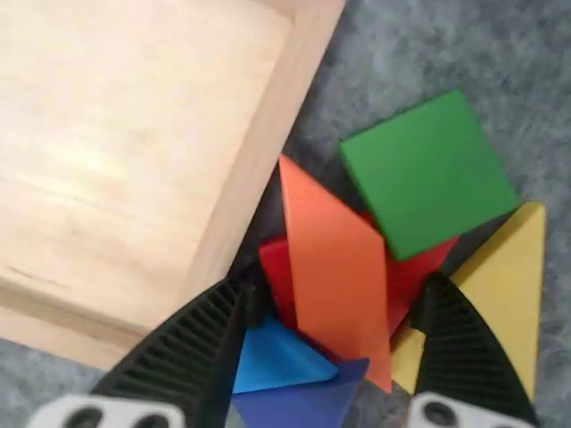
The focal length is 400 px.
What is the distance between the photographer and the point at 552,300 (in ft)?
0.43

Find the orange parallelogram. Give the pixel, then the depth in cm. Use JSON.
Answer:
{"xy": [335, 276], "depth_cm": 11.0}

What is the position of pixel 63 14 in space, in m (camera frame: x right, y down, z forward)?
(-0.059, -0.051, 0.103)

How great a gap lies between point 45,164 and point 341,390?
0.10 metres

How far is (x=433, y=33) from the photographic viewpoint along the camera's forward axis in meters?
0.11

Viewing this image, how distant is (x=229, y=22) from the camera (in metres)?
0.11

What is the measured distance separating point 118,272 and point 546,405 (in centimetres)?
14.9

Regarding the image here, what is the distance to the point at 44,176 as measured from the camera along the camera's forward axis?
109 mm

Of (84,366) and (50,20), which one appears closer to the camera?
(50,20)

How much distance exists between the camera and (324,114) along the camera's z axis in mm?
113

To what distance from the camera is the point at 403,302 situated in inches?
4.71

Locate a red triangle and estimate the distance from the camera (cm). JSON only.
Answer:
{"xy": [276, 267], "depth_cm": 11.5}

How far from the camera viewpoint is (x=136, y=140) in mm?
111

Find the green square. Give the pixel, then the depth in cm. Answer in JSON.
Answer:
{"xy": [428, 175], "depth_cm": 10.6}

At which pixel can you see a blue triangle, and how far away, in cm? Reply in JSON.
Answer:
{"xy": [268, 357], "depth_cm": 11.1}

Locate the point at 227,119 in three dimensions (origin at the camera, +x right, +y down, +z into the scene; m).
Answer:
(-0.018, -0.026, 0.111)

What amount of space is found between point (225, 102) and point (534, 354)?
4.60 inches

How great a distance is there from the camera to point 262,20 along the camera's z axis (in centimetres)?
10.7

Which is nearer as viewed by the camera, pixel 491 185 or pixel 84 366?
pixel 491 185

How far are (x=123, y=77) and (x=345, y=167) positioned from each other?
65 mm
